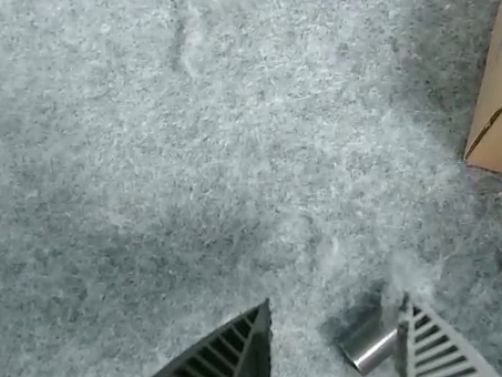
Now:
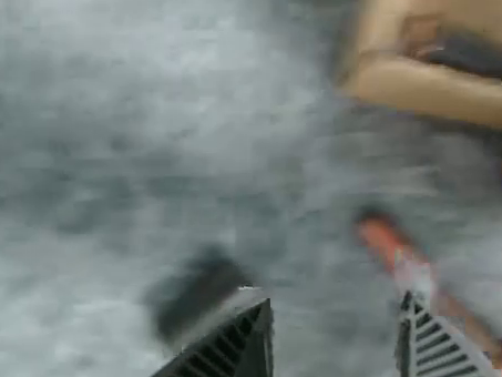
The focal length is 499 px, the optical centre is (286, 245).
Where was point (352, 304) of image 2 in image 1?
out of view
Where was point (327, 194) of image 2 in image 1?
[474, 242]
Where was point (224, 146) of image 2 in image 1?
[389, 204]
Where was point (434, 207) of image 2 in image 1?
out of view
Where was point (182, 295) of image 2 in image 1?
[353, 321]
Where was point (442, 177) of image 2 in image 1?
out of view
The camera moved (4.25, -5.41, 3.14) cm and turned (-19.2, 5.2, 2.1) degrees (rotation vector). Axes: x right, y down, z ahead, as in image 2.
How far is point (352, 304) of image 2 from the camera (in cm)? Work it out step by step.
Match in image 1: out of view, so can't triangulate
Depth by eye ≈ 16.8 cm
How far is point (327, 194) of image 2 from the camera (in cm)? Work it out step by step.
Match in image 1: (474, 242)
Lens distortion: small
With the camera's turn undone = (474, 242) rotated by (19.2, -5.2, -2.1) degrees = (430, 64)
Disparity in y = 64 - 194 = -130 px
Pixels from centre = 64 - 245 = -181 px
Depth = (focal length · move down - pixels from centre · move ahead) / disparity = (499 · (-5.41) - (-181) · 3.14) / (-130) = (-2699.59 - (-568.34)) / (-130) = -2131.25 / (-130) = 16.4 cm
